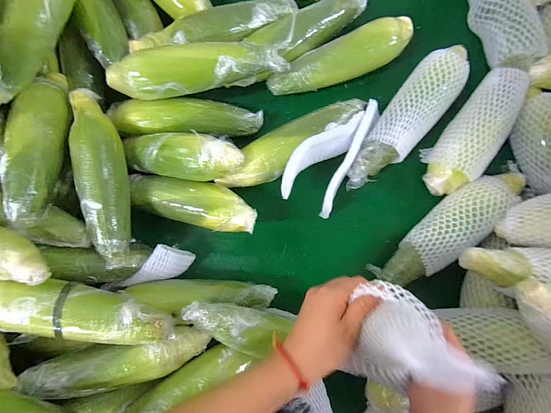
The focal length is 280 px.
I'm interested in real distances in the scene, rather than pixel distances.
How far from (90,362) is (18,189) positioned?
0.225 m

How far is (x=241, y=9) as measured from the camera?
431 mm

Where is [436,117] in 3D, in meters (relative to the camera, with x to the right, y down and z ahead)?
(0.240, -0.133, 0.417)

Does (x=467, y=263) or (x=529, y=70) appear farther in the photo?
(x=529, y=70)

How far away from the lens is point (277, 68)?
1.342ft

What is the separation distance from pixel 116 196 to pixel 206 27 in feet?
0.913

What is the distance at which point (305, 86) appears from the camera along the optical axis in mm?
445

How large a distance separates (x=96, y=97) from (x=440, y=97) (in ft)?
1.658

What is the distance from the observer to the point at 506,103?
1.308 ft

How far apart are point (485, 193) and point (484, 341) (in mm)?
196

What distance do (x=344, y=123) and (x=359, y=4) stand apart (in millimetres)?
211

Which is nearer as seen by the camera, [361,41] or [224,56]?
[224,56]

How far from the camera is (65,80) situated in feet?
1.422

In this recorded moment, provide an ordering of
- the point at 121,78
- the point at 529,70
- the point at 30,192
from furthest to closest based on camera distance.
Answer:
the point at 529,70
the point at 121,78
the point at 30,192

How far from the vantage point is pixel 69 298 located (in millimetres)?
323

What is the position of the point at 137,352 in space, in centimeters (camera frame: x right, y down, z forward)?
(-17.2, 18.3, 34.9)

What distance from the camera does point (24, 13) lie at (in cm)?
35.3

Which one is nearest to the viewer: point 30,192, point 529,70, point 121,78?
point 30,192

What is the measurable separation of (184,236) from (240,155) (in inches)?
6.45

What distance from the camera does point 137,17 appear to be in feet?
1.453

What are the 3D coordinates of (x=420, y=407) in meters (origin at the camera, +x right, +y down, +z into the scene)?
(0.137, 0.191, 0.265)

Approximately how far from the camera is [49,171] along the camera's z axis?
1.177 feet

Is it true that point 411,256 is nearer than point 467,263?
No
